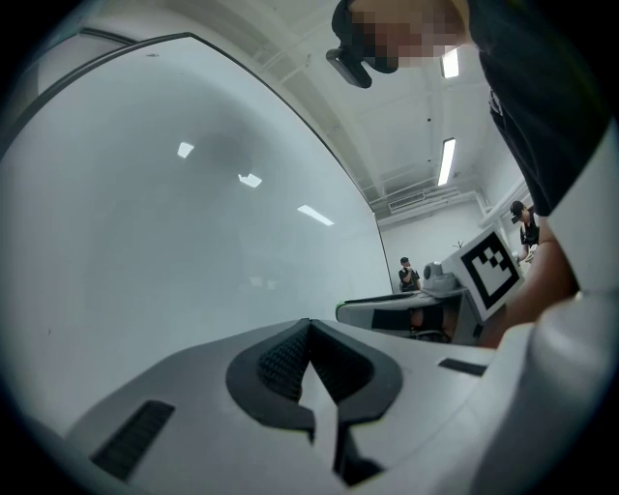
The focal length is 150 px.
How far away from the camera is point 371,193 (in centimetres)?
353.5

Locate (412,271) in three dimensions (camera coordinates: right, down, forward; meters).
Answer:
(2.411, 0.554, 2.991)

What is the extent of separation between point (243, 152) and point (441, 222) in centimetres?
474.5

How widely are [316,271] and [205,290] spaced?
0.545ft

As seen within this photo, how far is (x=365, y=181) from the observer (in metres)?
3.180

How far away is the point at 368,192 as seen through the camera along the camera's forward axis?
3.506 m

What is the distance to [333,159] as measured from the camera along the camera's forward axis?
0.508 m

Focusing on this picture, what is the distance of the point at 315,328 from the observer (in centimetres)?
9.6

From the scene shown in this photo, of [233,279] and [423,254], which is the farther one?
[423,254]

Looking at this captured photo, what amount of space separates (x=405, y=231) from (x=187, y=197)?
4515mm

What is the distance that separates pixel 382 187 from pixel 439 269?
382.1 centimetres

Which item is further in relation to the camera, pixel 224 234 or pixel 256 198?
pixel 256 198

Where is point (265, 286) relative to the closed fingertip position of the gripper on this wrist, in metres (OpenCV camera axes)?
(-0.055, -0.011, 0.041)

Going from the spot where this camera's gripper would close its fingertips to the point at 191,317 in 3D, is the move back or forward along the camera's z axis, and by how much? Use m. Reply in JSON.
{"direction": "back", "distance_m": 0.024}

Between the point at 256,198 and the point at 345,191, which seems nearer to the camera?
the point at 256,198

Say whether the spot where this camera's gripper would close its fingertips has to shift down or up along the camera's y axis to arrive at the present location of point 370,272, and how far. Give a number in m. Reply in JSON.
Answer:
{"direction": "down", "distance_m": 0.041}

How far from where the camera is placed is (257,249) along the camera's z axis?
155 mm

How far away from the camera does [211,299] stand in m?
0.103

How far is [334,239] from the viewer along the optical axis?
32.3cm

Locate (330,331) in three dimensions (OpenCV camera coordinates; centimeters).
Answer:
(1.4, 5.6, 8.9)

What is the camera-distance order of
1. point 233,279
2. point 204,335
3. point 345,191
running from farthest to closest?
point 345,191, point 233,279, point 204,335

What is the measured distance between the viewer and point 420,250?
3338 mm

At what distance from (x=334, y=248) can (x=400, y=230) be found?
4258 millimetres

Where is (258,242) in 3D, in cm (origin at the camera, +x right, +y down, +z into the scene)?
(-5.7, -0.6, 15.9)

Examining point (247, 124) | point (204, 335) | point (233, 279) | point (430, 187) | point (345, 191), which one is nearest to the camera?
point (204, 335)

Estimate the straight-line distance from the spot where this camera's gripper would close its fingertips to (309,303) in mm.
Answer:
95

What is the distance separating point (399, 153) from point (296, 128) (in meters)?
3.135
